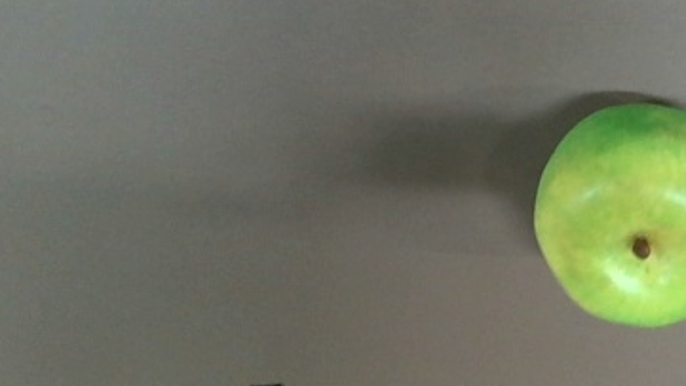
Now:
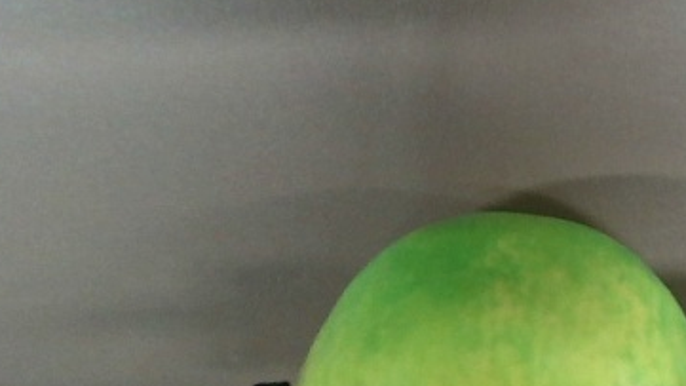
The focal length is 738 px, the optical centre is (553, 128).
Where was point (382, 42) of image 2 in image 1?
[590, 5]
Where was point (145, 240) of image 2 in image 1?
[428, 100]
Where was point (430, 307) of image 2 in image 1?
[625, 133]
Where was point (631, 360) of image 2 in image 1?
out of view
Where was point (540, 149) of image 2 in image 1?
[664, 74]
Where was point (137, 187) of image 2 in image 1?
[432, 68]
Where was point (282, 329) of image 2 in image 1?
[495, 162]
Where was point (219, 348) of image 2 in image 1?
[454, 169]
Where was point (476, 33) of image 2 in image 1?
[641, 7]
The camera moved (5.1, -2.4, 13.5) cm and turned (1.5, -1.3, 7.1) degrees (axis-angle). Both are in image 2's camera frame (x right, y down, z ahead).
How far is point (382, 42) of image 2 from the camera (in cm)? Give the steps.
In image 1: (590, 5)
Lens distortion: small
Corrected for the turn = (590, 5) rotated by (-1.5, 1.3, -7.1) degrees = (592, 20)
Disparity in x = 592 − 382 = 210 px
Pixels from centre = 592 − 553 = 39 px
Depth = (focal length × move right − pixels from centre × move ahead) / disparity = (738 × 5.1 − 39 × 13.5) / 210 = (3763.8 − 526.5) / 210 = 3237.3 / 210 = 15.4 cm
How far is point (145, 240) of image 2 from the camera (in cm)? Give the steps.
In image 1: (428, 100)
Lens distortion: small
Corrected for the turn = (428, 100) rotated by (-1.5, 1.3, -7.1) degrees = (444, 134)
Disparity in x = 444 − 145 = 299 px
Pixels from centre = 444 − 553 = -109 px
Depth = (focal length × move right − pixels from centre × move ahead) / disparity = (738 × 5.1 − (-109) × 13.5) / 299 = (3763.8 − (-1471.5)) / 299 = 5235.3 / 299 = 17.5 cm
